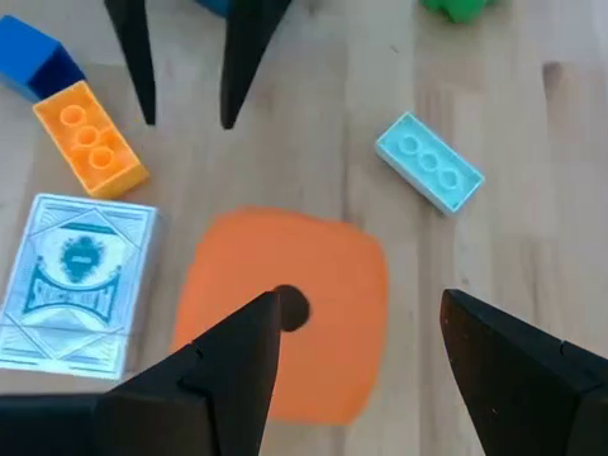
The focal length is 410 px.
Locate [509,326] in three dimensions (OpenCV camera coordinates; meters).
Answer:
(0.041, 0.019, 0.079)

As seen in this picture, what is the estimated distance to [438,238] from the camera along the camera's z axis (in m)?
0.248

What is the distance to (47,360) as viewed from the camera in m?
0.203

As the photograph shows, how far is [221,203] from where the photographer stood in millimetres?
249

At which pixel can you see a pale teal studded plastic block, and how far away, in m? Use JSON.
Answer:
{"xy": [430, 160], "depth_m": 0.251}

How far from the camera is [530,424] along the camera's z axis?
0.066 metres

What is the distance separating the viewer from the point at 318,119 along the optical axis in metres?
0.266

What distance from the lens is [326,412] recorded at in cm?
15.0

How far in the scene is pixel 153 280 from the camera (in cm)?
23.5

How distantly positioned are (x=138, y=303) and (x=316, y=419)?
0.117 metres

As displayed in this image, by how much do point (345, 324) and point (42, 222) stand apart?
17.3cm

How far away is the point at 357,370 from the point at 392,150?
5.78 inches

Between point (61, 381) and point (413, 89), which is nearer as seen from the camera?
point (61, 381)

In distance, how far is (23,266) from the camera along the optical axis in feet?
0.707

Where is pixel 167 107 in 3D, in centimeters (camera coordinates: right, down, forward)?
(-8.6, -7.7, 26.4)

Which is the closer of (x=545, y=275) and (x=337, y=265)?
(x=337, y=265)

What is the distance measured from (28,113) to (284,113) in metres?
0.158

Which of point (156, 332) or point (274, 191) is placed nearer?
point (156, 332)
